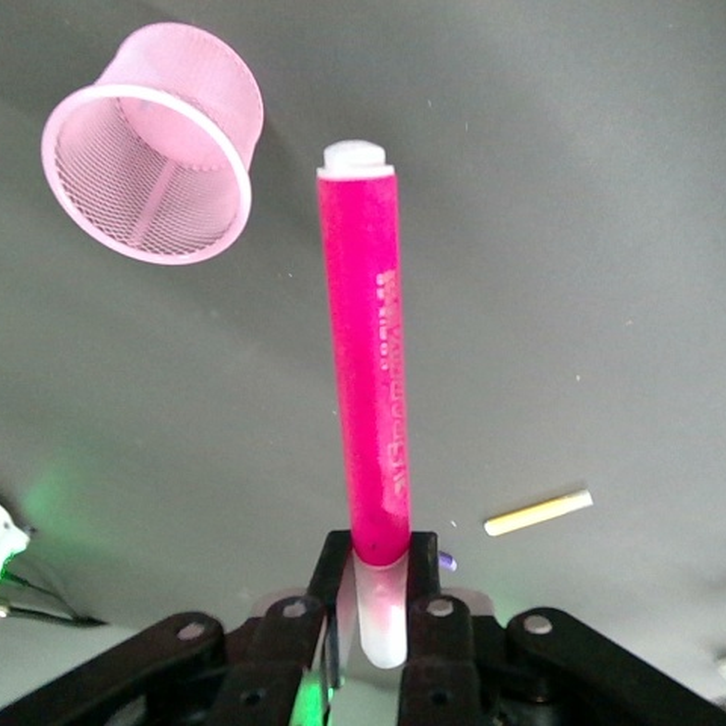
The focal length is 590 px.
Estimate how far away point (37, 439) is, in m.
0.528
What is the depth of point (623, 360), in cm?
51.6
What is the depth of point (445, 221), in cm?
40.4
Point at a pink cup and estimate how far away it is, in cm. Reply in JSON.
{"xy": [148, 150], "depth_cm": 34.0}
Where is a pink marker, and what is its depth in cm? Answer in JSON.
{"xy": [357, 182], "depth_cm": 10.3}
